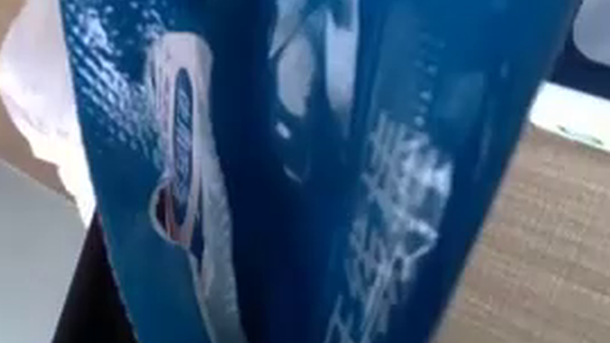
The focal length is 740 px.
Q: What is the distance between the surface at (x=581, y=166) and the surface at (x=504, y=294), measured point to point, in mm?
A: 62
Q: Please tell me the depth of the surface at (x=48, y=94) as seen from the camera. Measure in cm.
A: 39.9
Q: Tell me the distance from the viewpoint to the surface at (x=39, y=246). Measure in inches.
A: 62.2
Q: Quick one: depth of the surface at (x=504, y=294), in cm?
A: 34.7
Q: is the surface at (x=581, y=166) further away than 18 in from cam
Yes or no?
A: No
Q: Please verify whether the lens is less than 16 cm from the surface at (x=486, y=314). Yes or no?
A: No
